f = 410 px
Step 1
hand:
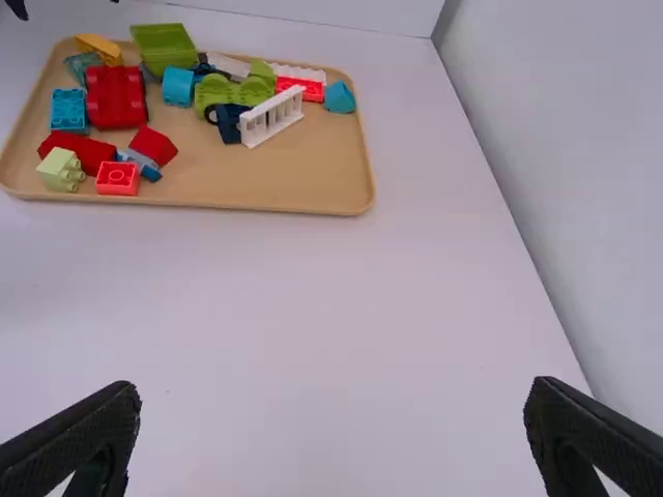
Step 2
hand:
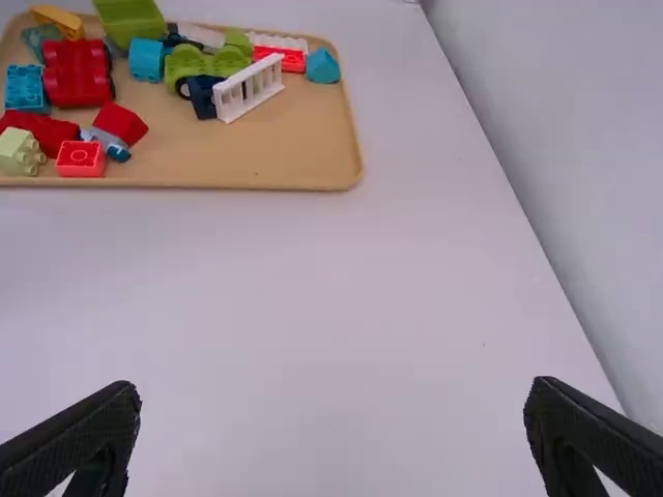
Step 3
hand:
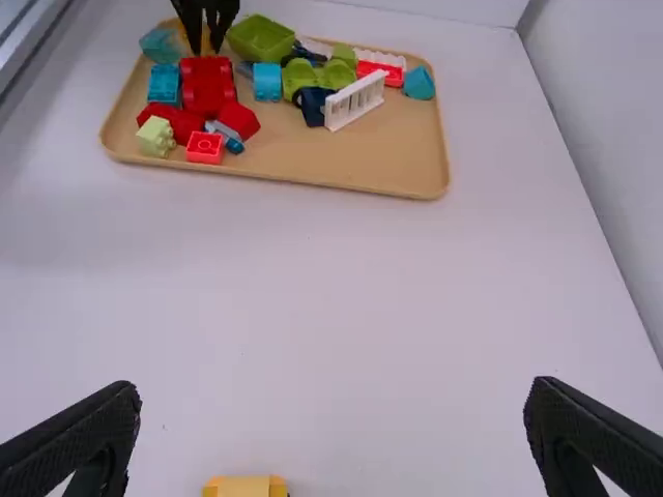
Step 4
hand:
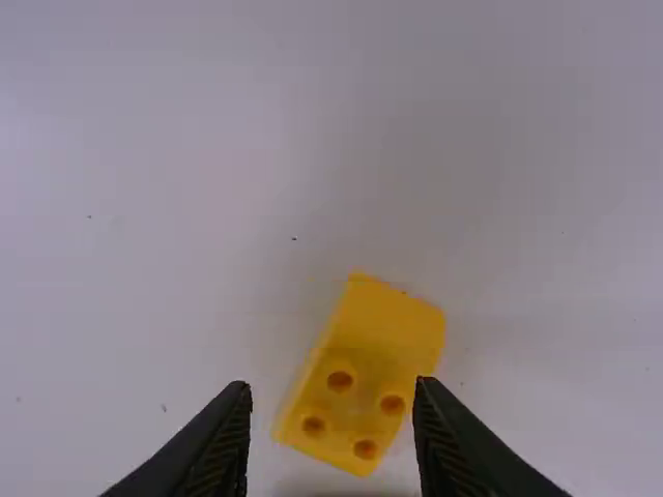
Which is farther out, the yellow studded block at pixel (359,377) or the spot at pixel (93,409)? The spot at pixel (93,409)
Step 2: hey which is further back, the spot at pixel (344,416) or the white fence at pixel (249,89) The white fence at pixel (249,89)
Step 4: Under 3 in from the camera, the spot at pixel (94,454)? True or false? False
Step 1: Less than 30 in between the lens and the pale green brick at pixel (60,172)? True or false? True
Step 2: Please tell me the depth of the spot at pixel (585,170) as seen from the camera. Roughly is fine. 16 in
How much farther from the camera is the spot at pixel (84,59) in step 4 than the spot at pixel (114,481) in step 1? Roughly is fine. 1 in
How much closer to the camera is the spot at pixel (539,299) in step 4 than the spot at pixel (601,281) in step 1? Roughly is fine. 11 in
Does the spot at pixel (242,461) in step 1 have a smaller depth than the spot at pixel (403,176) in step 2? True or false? True
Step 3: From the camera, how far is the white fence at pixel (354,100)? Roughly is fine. 19 in
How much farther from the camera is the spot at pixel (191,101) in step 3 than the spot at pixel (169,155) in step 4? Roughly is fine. 13 in
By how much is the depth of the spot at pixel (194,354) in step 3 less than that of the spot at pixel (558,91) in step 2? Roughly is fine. 4 in
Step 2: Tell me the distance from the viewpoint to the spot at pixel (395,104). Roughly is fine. 20 in
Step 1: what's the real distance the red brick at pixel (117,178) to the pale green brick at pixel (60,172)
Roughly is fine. 2 in
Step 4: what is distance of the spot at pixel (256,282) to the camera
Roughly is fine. 5 in
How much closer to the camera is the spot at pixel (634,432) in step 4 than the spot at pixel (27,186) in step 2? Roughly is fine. 9 in
